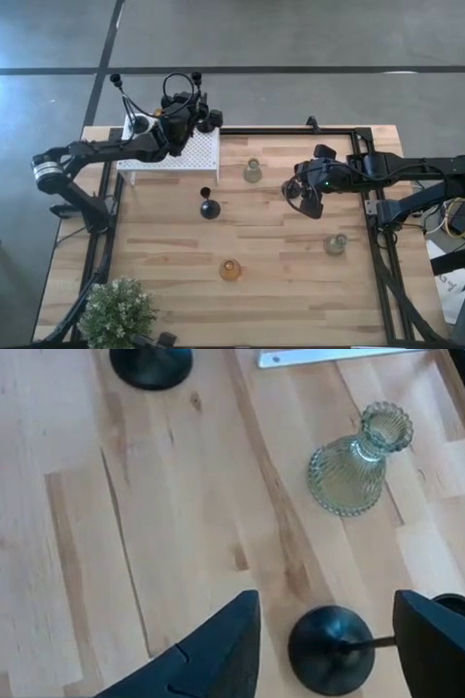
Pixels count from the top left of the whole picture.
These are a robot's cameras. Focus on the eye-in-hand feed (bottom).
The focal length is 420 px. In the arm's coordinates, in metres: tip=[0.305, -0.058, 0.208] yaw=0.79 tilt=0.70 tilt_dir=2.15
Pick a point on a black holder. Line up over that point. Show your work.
Black holder: pixel (331, 650)
Spot straight below the gripper: (258, 658)
Gap right in the image ≈ 0.052 m
Gap up in the image ≈ 0.005 m
Image right, in the arm's axes = (cos(yaw), sin(yaw)) = (cos(0.79), sin(0.79)) = (0.704, 0.710)
Image up, in the arm's axes = (-sin(yaw), cos(yaw)) = (-0.710, 0.704)
Move = gap right × image right + gap up × image up = 0.052 × (0.704, 0.710) + 0.005 × (-0.710, 0.704) = (0.033, 0.040) m
Goal = tip + move = (0.305, -0.058) + (0.033, 0.040) = (0.338, -0.018) m
Length of the move = √(0.033² + 0.040²) = 0.052 m
Lined up before moving (within 0.02 m)? 0.052 ≥ 0.02, so no
